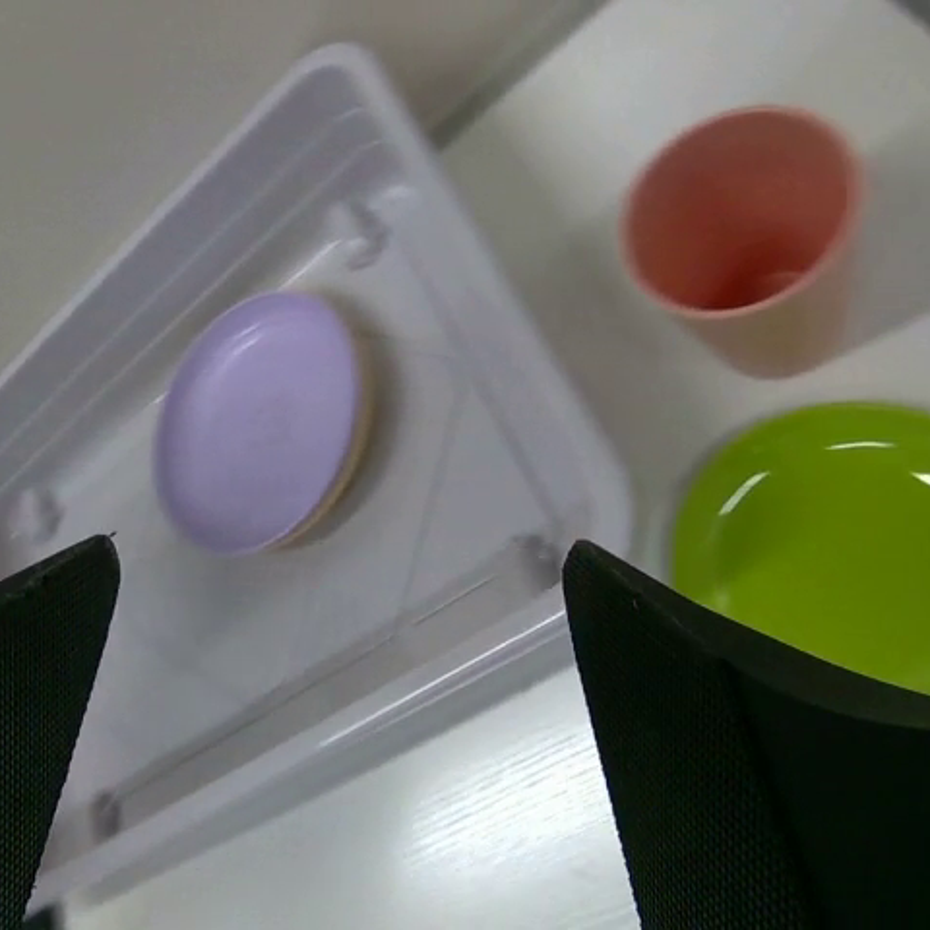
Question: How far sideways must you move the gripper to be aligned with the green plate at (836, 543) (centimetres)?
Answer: Right 22.4 centimetres.

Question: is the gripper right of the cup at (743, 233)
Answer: Nope.

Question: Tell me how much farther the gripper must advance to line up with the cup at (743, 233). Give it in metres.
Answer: 0.229 metres.

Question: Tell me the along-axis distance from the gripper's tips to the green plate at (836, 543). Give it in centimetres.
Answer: 11.7 centimetres.

